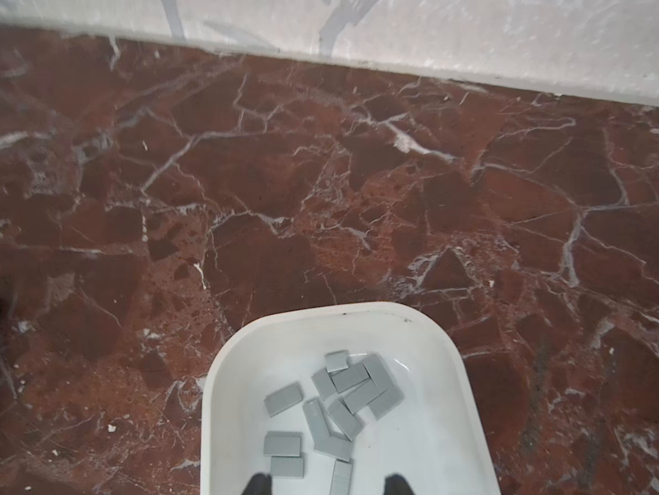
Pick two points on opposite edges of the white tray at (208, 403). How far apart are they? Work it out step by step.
Real span ≈ 16.6 cm
Opposite edges: (200, 454), (490, 454)
Apparent span = 490 - 200 = 290 px
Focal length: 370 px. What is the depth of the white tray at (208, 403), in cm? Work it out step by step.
Depth = focal length · real span / apparent span = 370 · 16.6 / 290 = 21.2 cm
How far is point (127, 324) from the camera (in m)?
0.321
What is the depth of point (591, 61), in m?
0.425
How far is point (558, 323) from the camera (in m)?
0.312
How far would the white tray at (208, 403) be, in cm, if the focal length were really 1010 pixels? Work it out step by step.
Depth = focal length · real span / apparent span = 1010 · 16.6 / 290 = 57.8 cm
